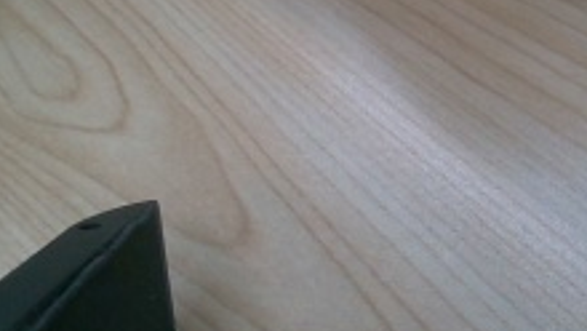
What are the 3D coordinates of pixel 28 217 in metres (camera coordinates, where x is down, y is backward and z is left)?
(0.010, -0.116, 0.048)

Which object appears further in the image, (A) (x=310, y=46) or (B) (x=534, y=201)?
(A) (x=310, y=46)

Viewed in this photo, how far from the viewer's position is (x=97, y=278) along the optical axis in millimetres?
70

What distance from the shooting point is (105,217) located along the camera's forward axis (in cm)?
8.2

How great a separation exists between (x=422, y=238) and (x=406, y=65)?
0.129ft

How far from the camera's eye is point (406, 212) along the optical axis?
0.105m

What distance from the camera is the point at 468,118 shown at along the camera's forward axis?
0.371 ft

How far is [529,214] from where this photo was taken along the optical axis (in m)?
0.102

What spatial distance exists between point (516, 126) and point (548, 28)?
27 millimetres

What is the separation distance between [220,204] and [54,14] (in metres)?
0.063

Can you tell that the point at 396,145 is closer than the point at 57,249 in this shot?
No

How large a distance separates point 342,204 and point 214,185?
0.025m

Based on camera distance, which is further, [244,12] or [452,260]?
[244,12]

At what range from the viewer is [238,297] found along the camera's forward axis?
10.2cm

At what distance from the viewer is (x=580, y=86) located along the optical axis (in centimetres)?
11.3

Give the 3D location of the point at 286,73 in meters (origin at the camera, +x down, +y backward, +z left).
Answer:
(-0.019, -0.124, 0.001)

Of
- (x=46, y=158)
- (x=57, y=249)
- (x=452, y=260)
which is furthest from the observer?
(x=46, y=158)

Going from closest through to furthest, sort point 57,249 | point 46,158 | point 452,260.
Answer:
1. point 57,249
2. point 452,260
3. point 46,158

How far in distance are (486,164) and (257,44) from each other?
0.056 meters

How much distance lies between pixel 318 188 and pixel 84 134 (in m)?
0.049

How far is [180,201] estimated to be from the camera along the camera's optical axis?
4.44 inches

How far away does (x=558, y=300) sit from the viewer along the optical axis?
9.3 cm

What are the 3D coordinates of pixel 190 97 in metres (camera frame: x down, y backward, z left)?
(-0.014, -0.124, 0.020)
